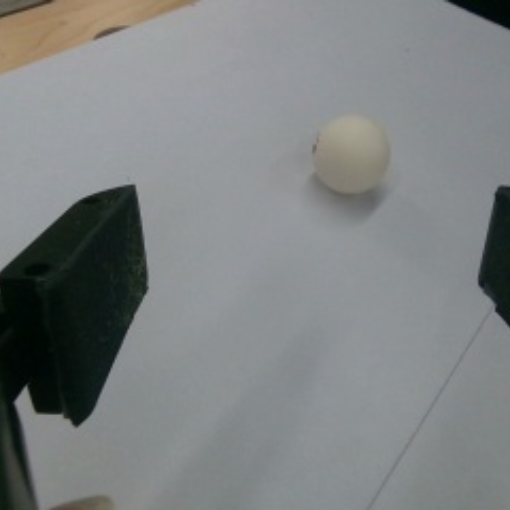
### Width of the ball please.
Approx. 38 millimeters

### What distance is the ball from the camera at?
Approx. 218 millimeters

